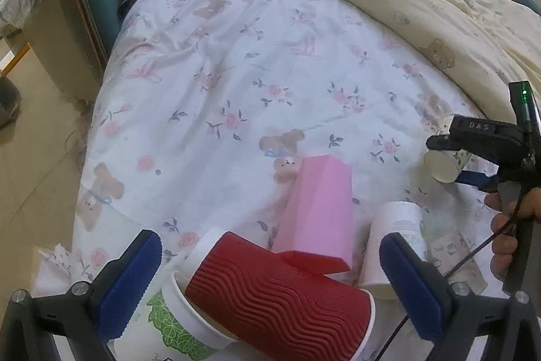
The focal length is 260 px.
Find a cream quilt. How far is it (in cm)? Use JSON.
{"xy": [436, 11], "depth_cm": 35.3}
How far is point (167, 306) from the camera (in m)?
0.14
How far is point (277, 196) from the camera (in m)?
0.25
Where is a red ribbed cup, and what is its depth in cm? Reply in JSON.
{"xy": [284, 310], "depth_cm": 14.0}
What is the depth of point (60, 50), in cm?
49.1
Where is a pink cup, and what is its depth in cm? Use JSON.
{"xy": [321, 214], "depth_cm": 19.4}
